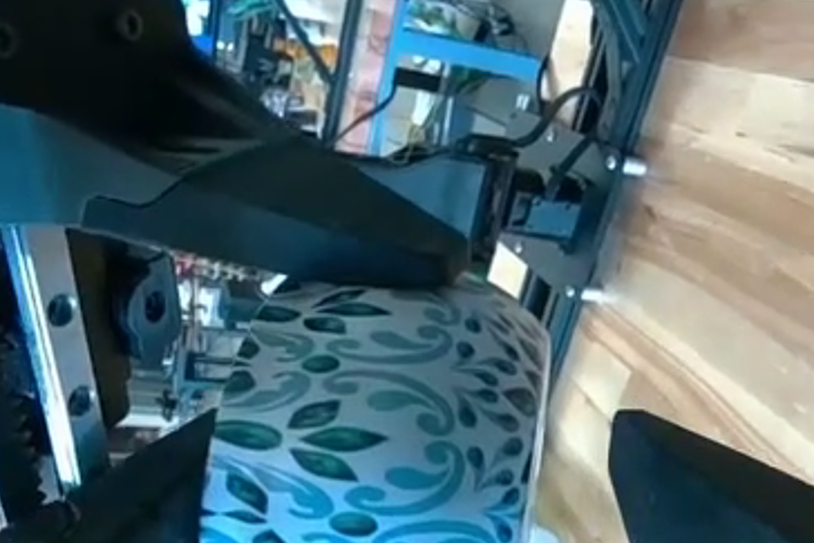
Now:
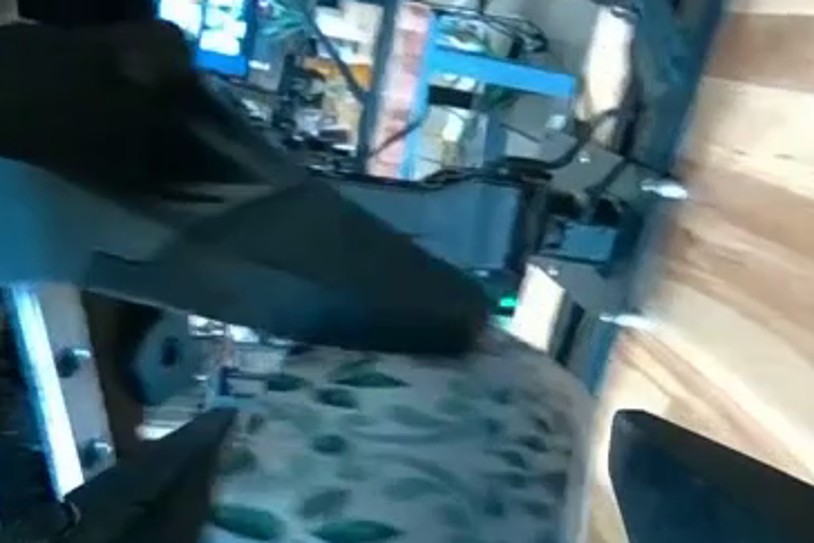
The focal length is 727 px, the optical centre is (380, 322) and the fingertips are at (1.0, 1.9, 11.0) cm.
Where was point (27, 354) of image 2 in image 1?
[20, 302]
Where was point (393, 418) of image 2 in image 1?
[377, 342]
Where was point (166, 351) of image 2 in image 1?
[153, 306]
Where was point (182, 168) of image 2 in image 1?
[173, 123]
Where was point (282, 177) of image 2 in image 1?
[271, 133]
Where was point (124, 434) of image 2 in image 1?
[110, 389]
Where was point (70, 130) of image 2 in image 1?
[77, 82]
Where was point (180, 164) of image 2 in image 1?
[171, 119]
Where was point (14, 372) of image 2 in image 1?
[8, 319]
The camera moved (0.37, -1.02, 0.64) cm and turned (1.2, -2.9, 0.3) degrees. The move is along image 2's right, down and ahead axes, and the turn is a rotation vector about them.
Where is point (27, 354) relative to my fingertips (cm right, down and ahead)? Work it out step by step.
Match in image 1: (20, 302)
Lens distortion: small
Corrected for the turn = (20, 302) rotated by (-1.2, 2.9, -0.3) degrees = (65, 319)
Parallax in x = 65 - 27 = 38 px
Pixels from centre = 65 - 380 = -315 px
Depth = (focal length × move right - pixels from centre × move ahead) / parallax = (727 × 0.37 - (-315) × 0.64) / 38 = (268.99 - (-201.6)) / 38 = 470.59 / 38 = 12.4 cm
Right of the camera = (x - centre x) × depth / focal length = (27 - 380) × 12.4 / 727 = -6.0 cm
Down from the camera = (y - centre y) × depth / focal length = (354 - 322) × 12.4 / 727 = 0.5 cm
From the fingertips = (right, down, depth) - fingertips = (-6.0, 0.5, 12.4) - (1.0, 1.9, 11.0) = (-7.0, -1.4, 1.4) cm
Would the fingertips close on that exact spot? no
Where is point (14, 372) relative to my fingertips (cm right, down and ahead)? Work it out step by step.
Match in image 1: (8, 319)
Lens distortion: small
Corrected for the turn = (8, 319) rotated by (-1.2, 2.9, -0.3) degrees = (53, 336)
Parallax in x = 53 - 14 = 39 px
Pixels from centre = 53 - 380 = -327 px
Depth = (focal length × move right - pixels from centre × move ahead) / parallax = (727 × 0.37 - (-327) × 0.64) / 39 = (268.99 - (-209.28)) / 39 = 478.27 / 39 = 12.3 cm
Right of the camera = (x - centre x) × depth / focal length = (14 - 380) × 12.3 / 727 = -6.2 cm
Down from the camera = (y - centre y) × depth / focal length = (372 - 322) × 12.3 / 727 = 0.8 cm
From the fingertips = (right, down, depth) - fingertips = (-6.2, 0.8, 12.3) - (1.0, 1.9, 11.0) = (-7.2, -1.1, 1.3) cm
Would the fingertips close on that exact spot? no
